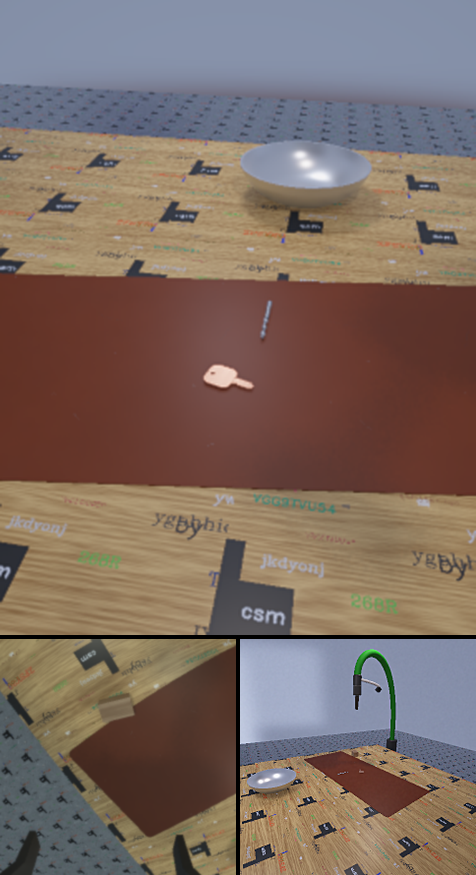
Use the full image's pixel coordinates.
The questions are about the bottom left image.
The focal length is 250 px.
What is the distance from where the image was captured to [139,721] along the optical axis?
1.352 ft

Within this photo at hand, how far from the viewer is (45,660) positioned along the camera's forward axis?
0.363m

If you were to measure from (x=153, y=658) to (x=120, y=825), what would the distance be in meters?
0.347

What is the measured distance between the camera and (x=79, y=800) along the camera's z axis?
1.663m

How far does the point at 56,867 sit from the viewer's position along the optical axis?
6.703 ft

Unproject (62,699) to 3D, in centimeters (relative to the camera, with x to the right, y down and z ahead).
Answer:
(-9.0, -9.7, 39.4)

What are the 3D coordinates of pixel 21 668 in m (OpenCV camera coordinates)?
(-0.153, -0.148, 0.367)

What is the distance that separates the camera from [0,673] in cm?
36.8

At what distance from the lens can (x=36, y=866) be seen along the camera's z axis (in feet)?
6.704

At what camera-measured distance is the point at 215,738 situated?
423 millimetres

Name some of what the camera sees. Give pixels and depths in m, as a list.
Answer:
- block (116,708): 0.371 m

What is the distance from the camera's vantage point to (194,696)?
1.276 feet
